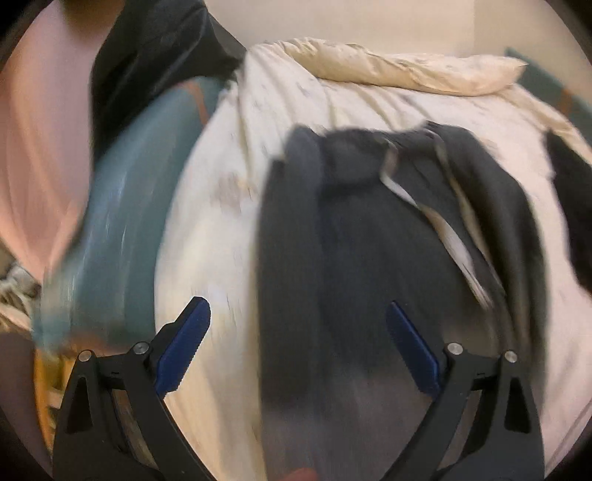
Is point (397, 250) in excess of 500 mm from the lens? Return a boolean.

false

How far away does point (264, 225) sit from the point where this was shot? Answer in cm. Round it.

around 22 cm

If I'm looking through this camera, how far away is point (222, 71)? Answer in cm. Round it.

around 46 cm

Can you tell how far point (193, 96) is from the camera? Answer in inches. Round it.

around 14 in

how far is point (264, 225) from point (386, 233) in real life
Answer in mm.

around 149 mm

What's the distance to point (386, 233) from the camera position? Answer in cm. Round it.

around 27 cm

